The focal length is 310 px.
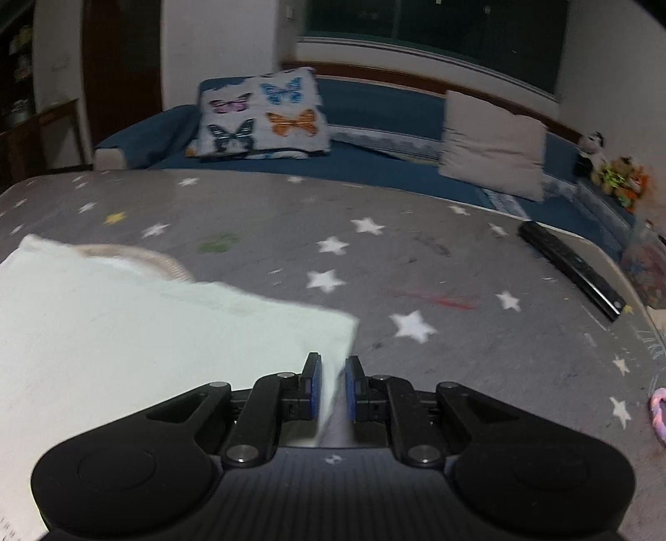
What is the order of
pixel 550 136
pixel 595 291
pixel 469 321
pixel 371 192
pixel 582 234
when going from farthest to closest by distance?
1. pixel 550 136
2. pixel 582 234
3. pixel 371 192
4. pixel 595 291
5. pixel 469 321

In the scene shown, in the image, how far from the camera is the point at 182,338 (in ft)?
0.570

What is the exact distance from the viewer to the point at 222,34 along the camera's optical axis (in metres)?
1.258

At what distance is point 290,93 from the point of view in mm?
1238

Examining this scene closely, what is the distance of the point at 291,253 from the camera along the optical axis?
0.248 metres

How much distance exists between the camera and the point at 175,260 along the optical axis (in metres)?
0.230

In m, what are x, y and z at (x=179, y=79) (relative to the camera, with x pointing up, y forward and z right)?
(1.316, 1.443, -0.966)

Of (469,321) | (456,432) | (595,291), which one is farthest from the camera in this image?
(595,291)

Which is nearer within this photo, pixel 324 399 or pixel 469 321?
pixel 324 399

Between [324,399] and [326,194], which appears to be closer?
[324,399]

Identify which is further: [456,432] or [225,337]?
[225,337]

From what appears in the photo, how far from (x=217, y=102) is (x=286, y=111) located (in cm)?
35.6

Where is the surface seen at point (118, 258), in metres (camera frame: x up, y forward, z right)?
(0.026, 0.226, -0.190)

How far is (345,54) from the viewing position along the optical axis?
66.37 inches

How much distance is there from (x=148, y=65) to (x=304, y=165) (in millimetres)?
1486

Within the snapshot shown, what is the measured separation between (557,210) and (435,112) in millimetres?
799

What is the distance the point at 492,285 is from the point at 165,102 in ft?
7.116

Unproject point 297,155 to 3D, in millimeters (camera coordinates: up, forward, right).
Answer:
(585, 1279, -156)

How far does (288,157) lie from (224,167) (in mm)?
286

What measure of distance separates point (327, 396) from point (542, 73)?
279.9 centimetres

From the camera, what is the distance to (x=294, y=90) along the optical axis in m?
1.238

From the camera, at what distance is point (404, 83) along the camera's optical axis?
1.479 meters

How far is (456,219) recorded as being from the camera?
0.324m
